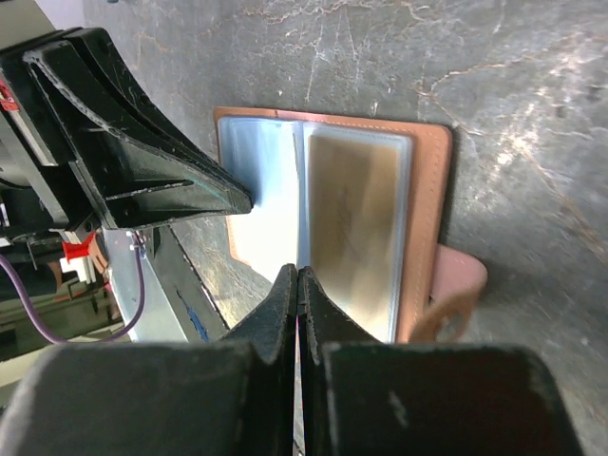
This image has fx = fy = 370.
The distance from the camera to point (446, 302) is 126 mm.
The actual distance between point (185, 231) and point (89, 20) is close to 373 mm.
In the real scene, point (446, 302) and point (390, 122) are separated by 67 mm, point to point.
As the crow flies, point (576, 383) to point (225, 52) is 232 mm.
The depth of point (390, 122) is 137 mm.
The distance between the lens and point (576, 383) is 106 mm.
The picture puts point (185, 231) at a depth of 371 mm.
